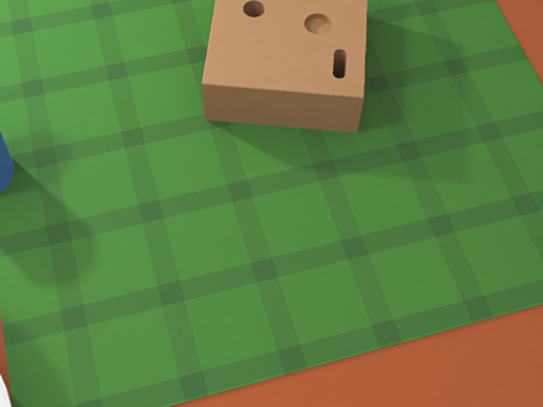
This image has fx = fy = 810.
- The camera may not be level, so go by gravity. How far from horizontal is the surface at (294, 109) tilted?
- ~90°
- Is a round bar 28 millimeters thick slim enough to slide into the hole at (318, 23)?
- Nope
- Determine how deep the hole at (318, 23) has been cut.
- ~5 millimeters
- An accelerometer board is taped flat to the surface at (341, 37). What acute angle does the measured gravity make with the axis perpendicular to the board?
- ~0°
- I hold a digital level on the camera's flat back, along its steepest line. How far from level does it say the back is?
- ~29°
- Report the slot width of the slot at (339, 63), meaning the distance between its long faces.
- ~8 millimeters
